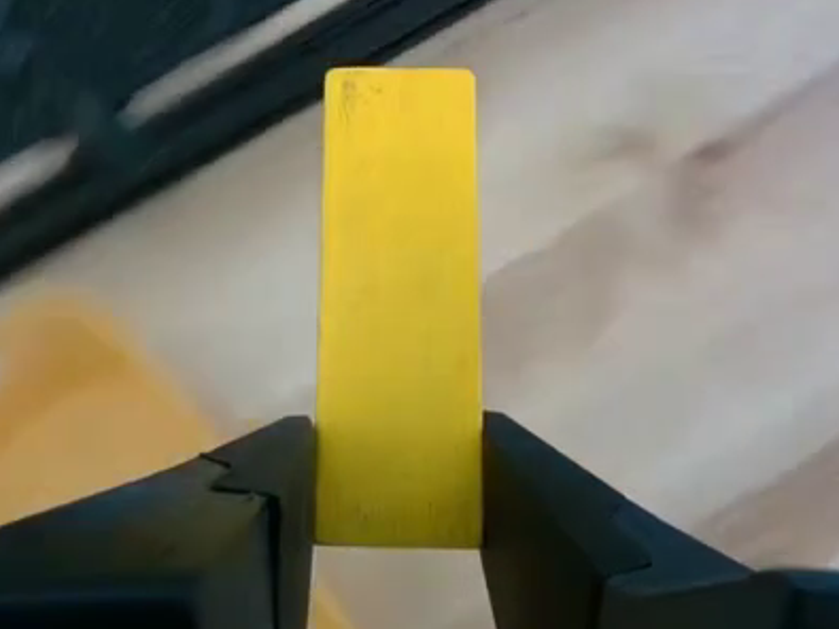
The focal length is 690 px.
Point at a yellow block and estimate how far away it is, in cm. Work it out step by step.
Location: (398, 381)
Endpoints: (399, 69), (399, 545)
Size in pixels = 545 − 69 = 476 px
Physical size ≈ 7.1 cm
Depth = focal length × physical size ÷ size in pixels = 690 × 7.1 ÷ 476 = 10.3 cm
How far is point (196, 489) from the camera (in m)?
0.07
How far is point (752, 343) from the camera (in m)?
0.23
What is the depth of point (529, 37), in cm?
26.6
